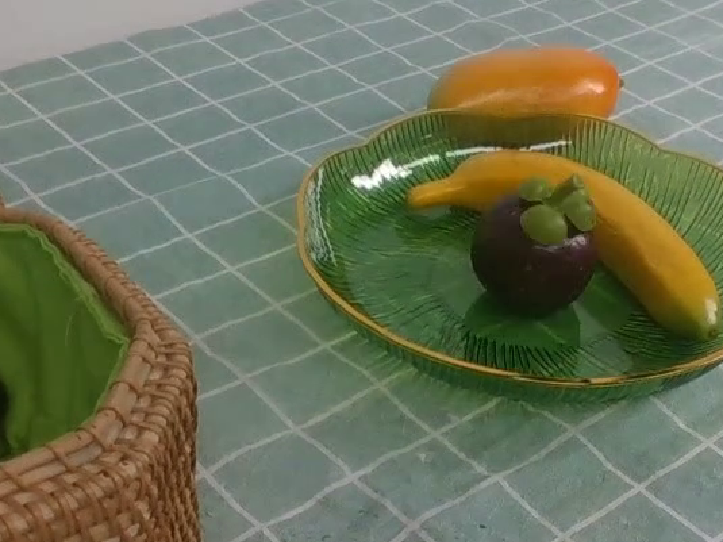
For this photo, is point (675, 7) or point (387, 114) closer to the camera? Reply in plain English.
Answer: Weighing point (675, 7) against point (387, 114) for camera distance, the nearer is point (387, 114).
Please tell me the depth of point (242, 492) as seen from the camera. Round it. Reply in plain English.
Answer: Point (242, 492) sits 51cm from the camera.
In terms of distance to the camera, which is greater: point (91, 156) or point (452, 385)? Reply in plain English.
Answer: Between point (452, 385) and point (91, 156), the one that lies farther from the camera is point (91, 156).
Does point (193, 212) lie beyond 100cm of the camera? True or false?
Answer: false
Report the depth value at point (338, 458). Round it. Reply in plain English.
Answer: The distance between the lens and point (338, 458) is 53cm.
